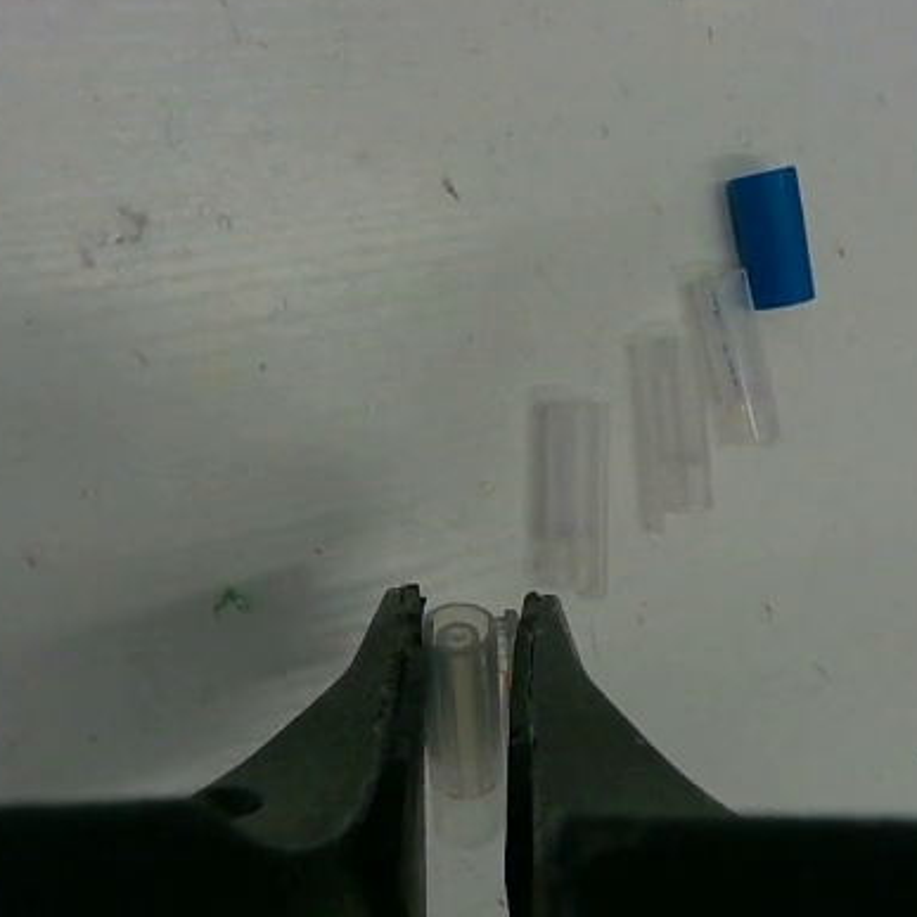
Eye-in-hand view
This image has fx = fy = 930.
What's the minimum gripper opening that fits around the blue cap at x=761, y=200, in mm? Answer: 16 millimeters
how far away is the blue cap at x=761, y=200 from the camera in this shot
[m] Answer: 0.207 meters
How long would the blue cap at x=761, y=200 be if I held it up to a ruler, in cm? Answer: 3.0 centimeters
